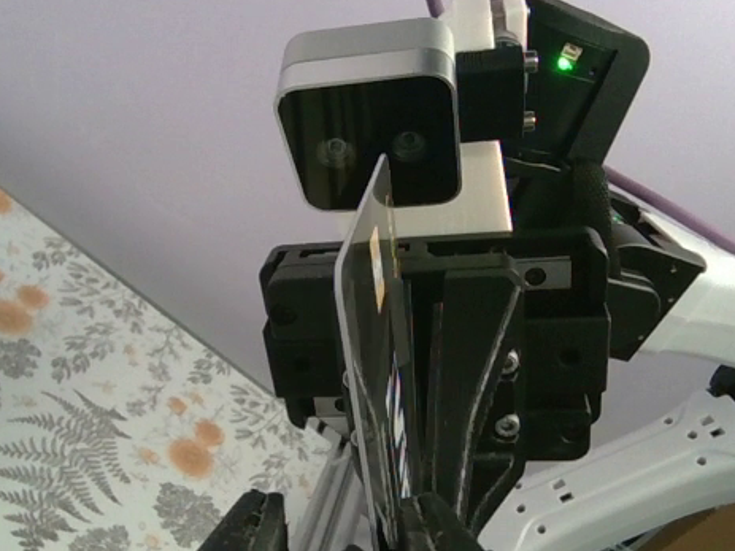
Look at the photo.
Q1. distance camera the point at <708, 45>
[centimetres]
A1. 62.1 centimetres, roughly.

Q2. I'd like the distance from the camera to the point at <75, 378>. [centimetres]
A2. Looks like 55.9 centimetres.

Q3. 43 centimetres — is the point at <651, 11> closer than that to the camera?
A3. no

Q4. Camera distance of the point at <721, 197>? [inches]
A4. The depth is 26.0 inches.

